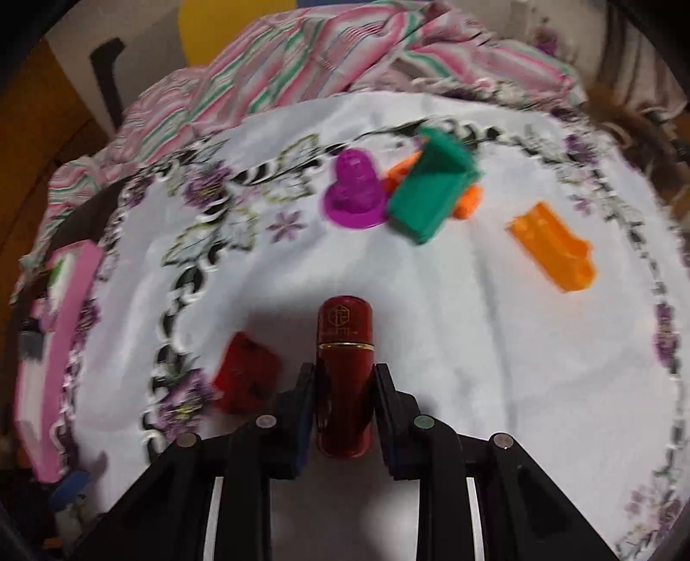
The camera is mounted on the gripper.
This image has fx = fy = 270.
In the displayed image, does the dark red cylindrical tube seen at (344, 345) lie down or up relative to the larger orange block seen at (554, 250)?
down

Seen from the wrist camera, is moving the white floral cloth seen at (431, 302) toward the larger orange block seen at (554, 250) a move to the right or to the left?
right

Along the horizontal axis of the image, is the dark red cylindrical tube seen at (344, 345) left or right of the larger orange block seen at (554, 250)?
left

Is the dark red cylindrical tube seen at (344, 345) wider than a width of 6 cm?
no

